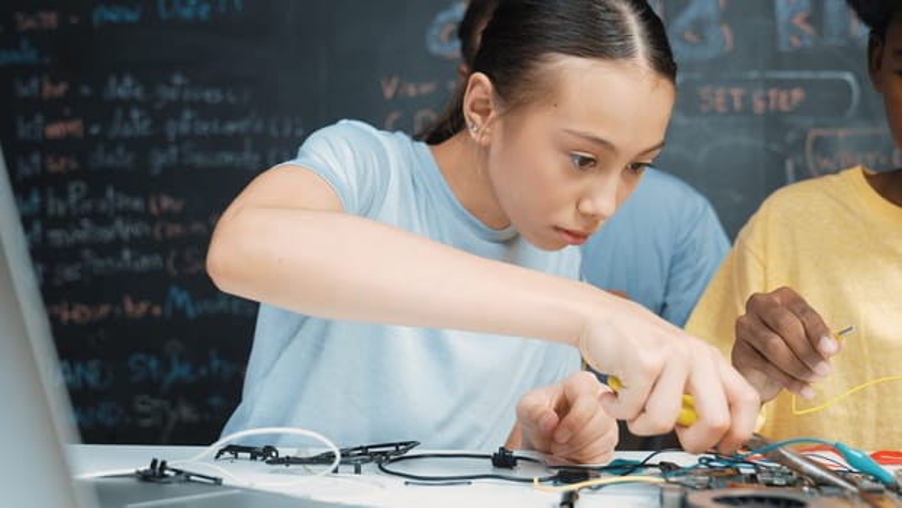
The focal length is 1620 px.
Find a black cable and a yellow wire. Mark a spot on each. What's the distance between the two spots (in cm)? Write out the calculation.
Black cable: at (467, 478), depth ≈ 128.8 cm
Yellow wire: at (596, 482), depth ≈ 123.7 cm
Offset across the image ≈ 9.8 cm
Depth offset = 128.8 - 123.7 = 5.1 cm
Straight-line distance = √(offset across the image² + depth offset²) = √(9.8² + 5.1²) = 11.0 cm
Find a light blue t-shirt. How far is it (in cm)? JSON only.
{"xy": [386, 356], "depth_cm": 157.3}
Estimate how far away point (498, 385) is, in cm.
161.3
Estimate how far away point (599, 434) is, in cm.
136.8
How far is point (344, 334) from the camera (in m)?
1.572
